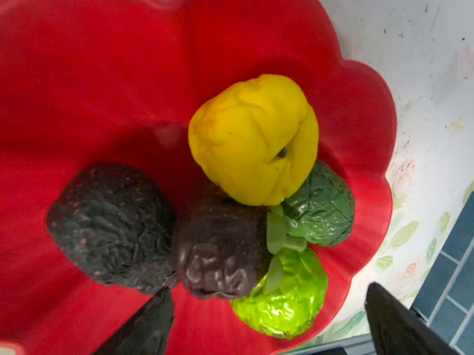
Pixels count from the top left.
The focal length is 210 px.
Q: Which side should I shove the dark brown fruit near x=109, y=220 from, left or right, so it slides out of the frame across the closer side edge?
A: right
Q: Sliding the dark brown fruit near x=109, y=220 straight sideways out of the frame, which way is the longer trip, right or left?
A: right
